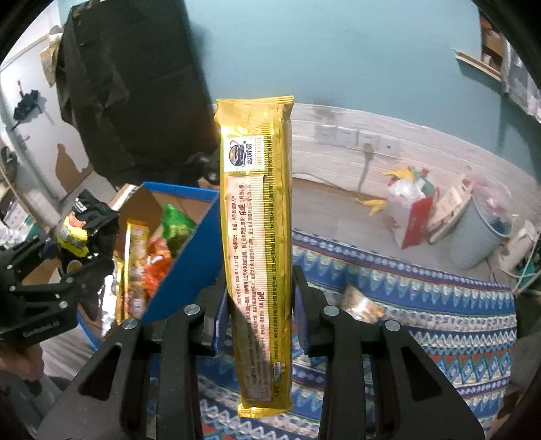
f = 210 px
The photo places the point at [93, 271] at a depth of 0.128 m.
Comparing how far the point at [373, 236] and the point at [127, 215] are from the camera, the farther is the point at [373, 236].
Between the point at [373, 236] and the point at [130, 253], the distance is 0.816 m.
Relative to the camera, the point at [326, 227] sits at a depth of 0.830 m.
